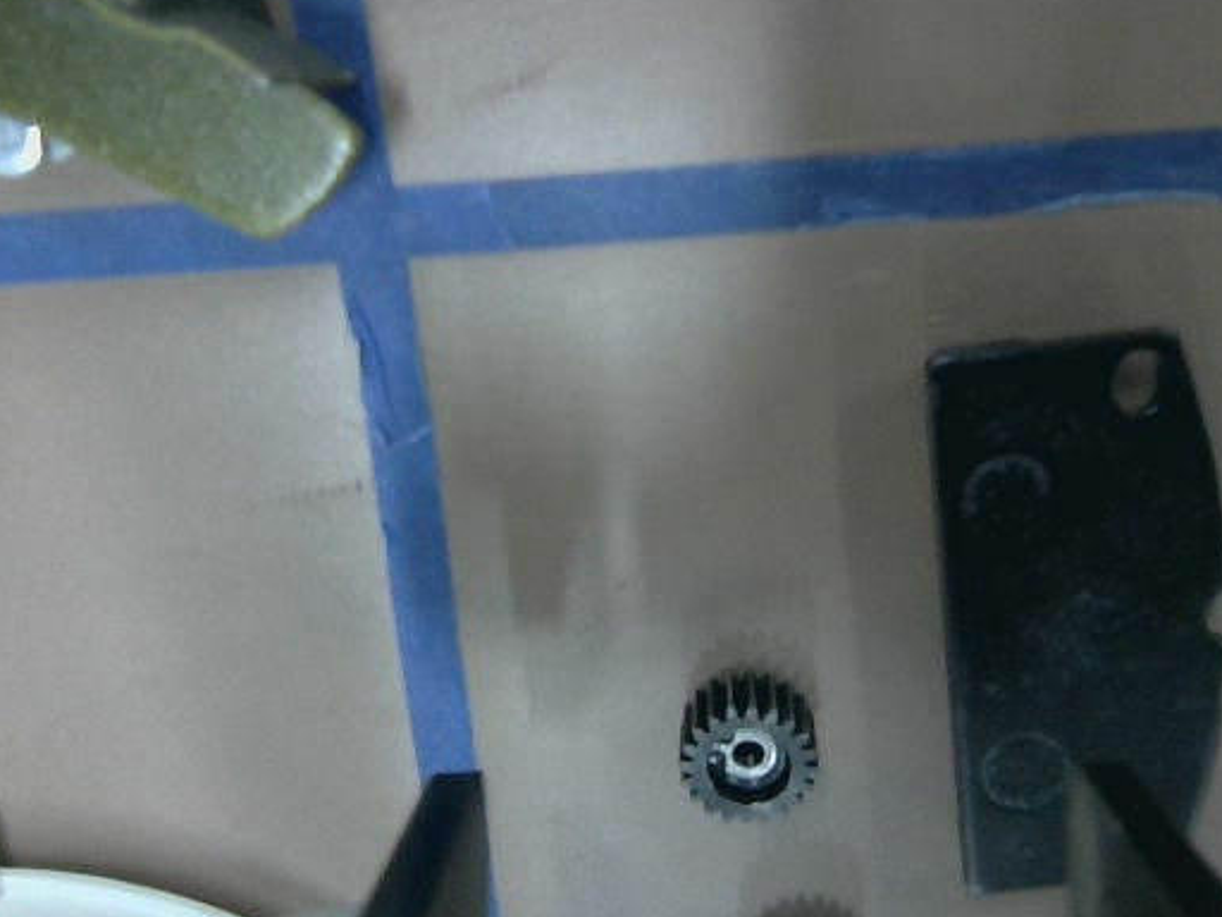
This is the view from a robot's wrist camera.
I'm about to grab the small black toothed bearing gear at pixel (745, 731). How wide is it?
0.8 inches
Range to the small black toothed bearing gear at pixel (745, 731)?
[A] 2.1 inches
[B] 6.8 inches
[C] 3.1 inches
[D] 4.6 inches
B
